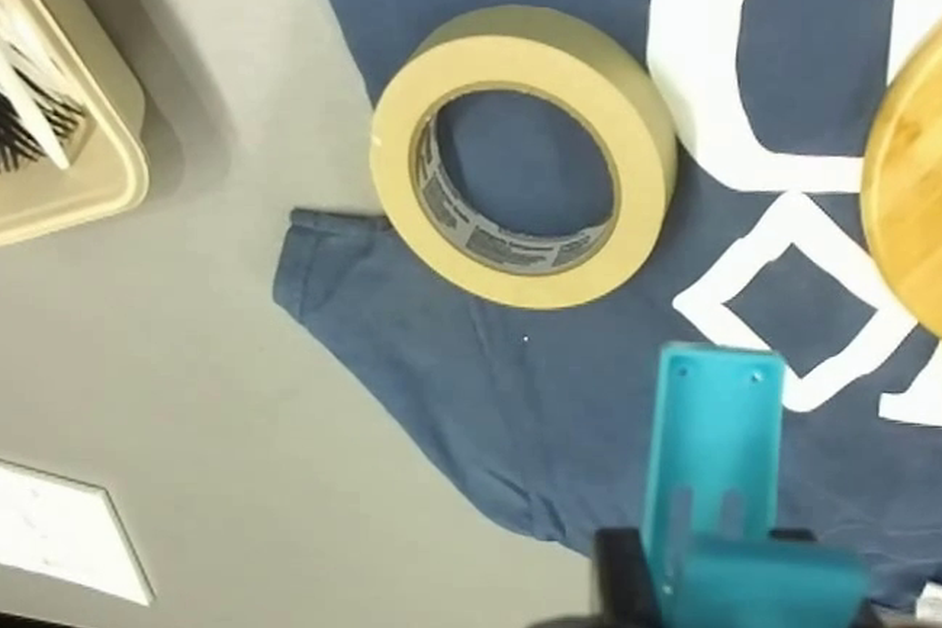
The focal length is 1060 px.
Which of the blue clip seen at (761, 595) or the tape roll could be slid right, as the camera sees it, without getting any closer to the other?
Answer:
the blue clip
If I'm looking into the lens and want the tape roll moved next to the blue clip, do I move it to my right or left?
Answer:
left
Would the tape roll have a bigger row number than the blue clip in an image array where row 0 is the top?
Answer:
no
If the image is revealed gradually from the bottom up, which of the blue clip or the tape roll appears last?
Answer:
the tape roll
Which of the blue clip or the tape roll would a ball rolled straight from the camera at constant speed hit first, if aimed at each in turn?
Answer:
the blue clip
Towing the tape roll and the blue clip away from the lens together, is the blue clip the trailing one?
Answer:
yes
